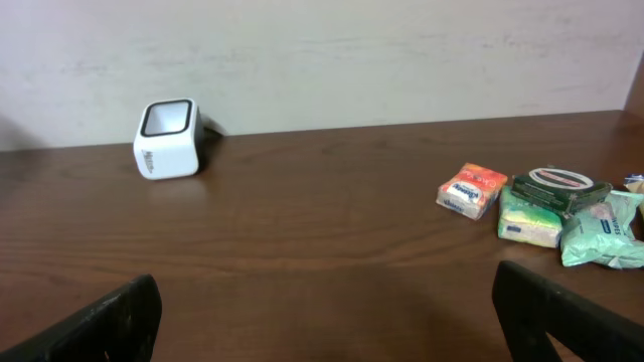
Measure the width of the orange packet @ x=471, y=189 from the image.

5.1 cm.

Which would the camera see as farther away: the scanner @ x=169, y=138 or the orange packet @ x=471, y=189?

The scanner.

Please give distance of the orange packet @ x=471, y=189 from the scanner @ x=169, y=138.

39.5 cm.

